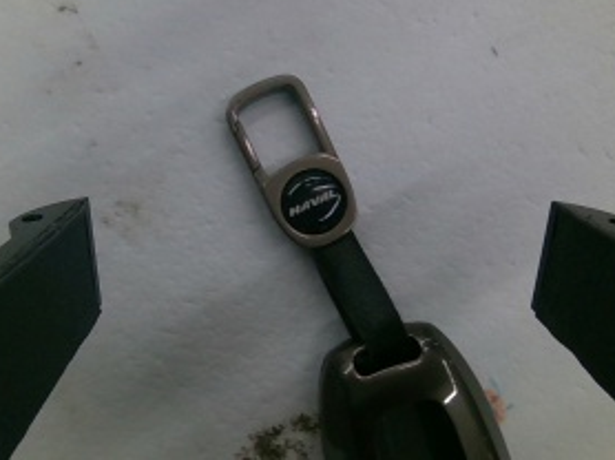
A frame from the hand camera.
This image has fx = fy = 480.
Prompt: Give an estimate of the overall length of the carabiner clip at pixel x=308, y=189. No need to be exact.
Response: ~4 cm.

Prompt: What is the true 3D distance from the carabiner clip at pixel x=308, y=189 to the keychain at pixel x=405, y=410? No need to be exact.
Response: ~5 cm.

Prompt: Looking at the picture, what's the actual width of the carabiner clip at pixel x=308, y=189? No need to be exact.
Response: ~2 cm.

